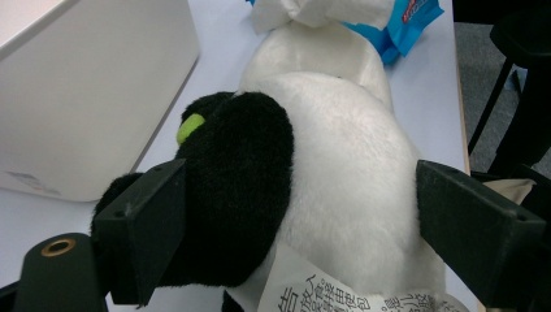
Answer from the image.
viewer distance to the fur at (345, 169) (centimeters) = 9.3
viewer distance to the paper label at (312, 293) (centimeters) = 7.7
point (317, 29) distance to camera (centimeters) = 17.5
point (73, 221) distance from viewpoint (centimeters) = 24.9
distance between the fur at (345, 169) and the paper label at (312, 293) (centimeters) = 3.9
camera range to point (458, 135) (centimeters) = 27.6
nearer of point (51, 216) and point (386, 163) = point (386, 163)
